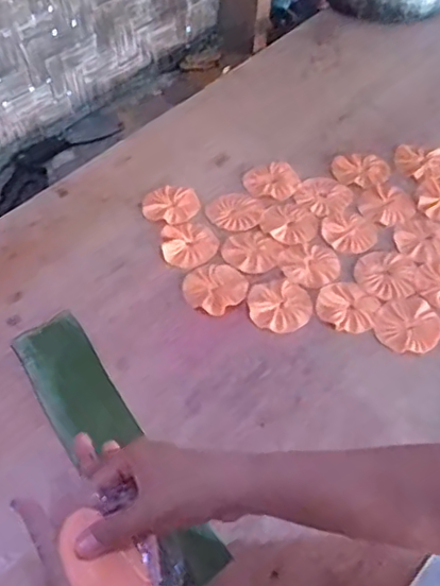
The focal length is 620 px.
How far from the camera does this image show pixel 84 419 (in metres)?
0.649

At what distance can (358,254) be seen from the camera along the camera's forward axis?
787mm

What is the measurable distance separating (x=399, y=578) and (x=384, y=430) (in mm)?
142

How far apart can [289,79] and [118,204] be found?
0.368m

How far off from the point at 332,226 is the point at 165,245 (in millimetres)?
222

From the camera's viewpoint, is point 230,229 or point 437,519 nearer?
point 437,519

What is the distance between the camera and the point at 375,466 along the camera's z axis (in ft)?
1.440

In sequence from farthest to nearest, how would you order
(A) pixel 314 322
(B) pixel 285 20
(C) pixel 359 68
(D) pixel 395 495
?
(B) pixel 285 20 > (C) pixel 359 68 > (A) pixel 314 322 > (D) pixel 395 495

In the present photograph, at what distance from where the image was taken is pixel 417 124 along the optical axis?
953 millimetres

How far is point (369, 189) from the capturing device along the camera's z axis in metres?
0.862

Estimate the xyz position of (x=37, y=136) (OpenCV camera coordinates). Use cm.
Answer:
(-30.6, -26.3, 103.3)

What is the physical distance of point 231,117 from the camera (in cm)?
97.7

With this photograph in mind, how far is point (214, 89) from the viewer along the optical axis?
99.7 centimetres

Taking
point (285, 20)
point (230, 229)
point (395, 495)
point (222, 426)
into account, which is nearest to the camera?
point (395, 495)

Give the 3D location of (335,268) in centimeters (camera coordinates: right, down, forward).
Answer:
(14.4, -3.1, 77.0)

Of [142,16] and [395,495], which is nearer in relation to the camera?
[395,495]

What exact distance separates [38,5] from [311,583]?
84.5cm

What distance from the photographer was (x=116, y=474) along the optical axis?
0.472 metres

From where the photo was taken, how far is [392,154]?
0.905 meters

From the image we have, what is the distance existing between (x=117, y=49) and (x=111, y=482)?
0.830m

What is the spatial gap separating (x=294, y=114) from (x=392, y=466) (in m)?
0.665

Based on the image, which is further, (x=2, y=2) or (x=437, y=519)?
(x=2, y=2)

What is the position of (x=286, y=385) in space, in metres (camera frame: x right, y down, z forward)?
(0.072, 0.101, 0.672)
